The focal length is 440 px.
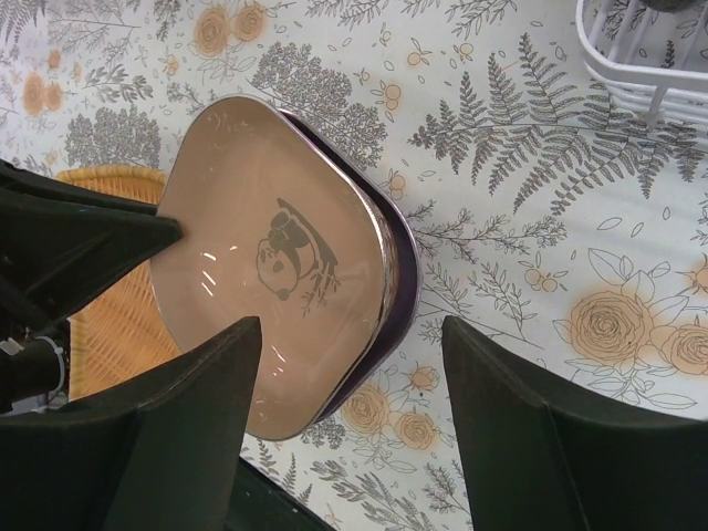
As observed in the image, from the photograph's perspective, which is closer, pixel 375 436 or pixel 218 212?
pixel 218 212

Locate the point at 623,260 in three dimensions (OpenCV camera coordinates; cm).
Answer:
(14.7, -0.5, 23.6)

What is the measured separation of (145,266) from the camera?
0.403 meters

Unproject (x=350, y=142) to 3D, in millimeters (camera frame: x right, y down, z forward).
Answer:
(-3, -91, 307)

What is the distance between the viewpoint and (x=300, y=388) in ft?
0.755

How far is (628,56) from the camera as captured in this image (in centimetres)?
22.5

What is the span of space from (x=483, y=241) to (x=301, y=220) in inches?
4.63

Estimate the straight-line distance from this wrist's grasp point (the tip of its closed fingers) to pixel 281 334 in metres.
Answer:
0.103

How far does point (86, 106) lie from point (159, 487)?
0.490 meters

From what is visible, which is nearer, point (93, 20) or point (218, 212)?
point (218, 212)

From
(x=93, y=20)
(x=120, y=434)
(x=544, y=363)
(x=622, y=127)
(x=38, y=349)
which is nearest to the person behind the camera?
(x=120, y=434)

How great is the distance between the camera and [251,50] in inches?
13.41

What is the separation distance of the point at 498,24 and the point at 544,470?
26.3cm

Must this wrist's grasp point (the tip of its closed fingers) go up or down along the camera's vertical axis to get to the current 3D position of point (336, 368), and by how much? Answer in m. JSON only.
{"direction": "down", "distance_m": 0.029}

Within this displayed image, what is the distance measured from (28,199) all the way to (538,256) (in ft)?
0.872

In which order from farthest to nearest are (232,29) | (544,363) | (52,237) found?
(232,29) > (544,363) > (52,237)

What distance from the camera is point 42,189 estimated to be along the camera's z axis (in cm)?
21.3

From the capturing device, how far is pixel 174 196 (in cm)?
23.5

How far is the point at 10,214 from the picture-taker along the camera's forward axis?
18.9 centimetres

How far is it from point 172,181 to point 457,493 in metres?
0.267

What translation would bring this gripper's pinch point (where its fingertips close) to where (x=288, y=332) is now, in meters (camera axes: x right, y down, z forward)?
(-0.035, 0.015, 0.090)

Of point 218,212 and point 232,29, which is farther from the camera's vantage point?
point 232,29

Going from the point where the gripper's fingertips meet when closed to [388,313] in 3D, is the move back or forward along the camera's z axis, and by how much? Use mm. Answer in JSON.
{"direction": "forward", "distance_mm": 33}

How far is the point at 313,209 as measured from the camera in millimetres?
217

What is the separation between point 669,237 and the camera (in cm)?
22.5

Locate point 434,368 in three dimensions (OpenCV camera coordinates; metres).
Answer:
(0.054, 0.066, 0.292)
